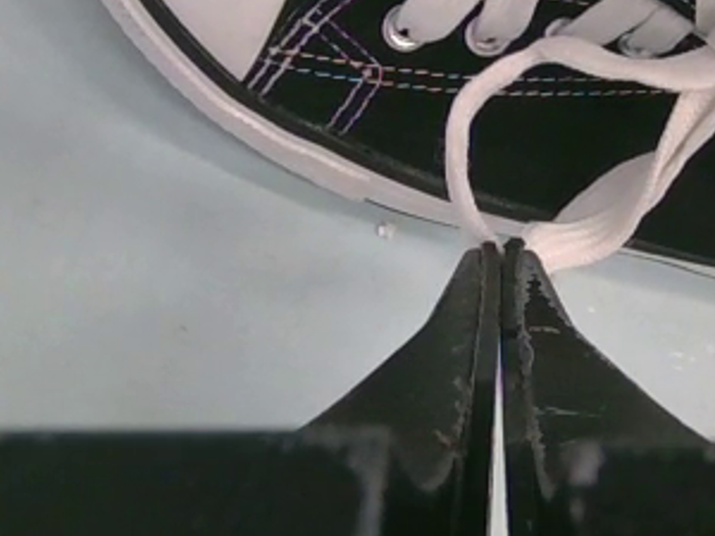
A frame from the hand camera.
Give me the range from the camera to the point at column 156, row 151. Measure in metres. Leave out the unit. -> 0.224
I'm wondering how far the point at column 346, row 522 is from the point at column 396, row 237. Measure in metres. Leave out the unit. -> 0.193
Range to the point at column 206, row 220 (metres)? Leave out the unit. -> 0.225
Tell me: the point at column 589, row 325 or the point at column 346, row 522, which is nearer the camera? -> point at column 346, row 522
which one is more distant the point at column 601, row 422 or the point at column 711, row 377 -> point at column 711, row 377
